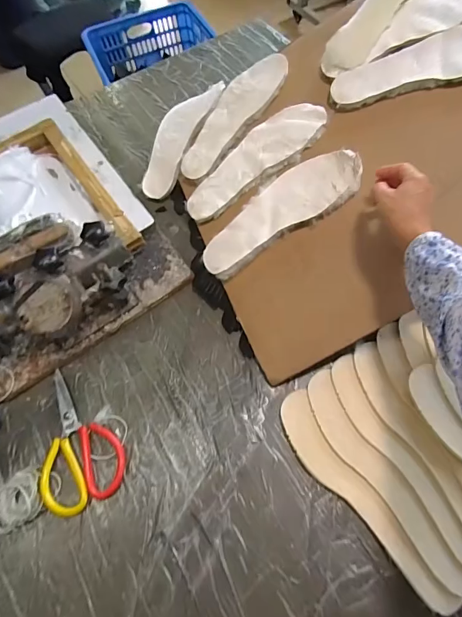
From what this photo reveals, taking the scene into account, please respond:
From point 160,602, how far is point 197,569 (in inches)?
1.96

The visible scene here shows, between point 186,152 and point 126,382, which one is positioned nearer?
point 126,382

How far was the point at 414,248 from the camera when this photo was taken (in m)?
0.390

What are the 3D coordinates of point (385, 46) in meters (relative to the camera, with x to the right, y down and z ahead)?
(0.253, -0.430, 0.569)

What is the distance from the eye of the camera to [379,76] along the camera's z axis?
0.557 m

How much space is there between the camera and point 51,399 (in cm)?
57.0

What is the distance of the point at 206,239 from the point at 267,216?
4.59 inches

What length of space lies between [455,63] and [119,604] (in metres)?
0.848

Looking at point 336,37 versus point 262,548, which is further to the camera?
point 336,37

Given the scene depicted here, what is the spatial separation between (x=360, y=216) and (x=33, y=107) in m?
0.751

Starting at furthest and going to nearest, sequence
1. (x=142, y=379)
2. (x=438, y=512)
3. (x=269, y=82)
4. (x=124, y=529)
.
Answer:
(x=269, y=82)
(x=142, y=379)
(x=124, y=529)
(x=438, y=512)

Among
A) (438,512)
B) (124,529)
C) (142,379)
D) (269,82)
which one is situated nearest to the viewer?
(438,512)

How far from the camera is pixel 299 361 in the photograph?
20.97 inches

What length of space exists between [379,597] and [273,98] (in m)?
0.732

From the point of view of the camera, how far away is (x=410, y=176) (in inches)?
16.97

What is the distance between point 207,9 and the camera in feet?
7.399

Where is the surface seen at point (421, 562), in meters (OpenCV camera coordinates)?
(0.214, 0.282, 0.421)

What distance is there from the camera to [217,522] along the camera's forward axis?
479 mm

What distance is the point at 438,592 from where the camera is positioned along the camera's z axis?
1.337 feet

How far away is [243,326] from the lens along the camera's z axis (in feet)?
1.850

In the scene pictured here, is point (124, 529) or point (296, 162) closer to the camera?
point (124, 529)

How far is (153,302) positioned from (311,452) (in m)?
0.325

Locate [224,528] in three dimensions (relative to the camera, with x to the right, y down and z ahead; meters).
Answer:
(-0.006, 0.267, 0.476)
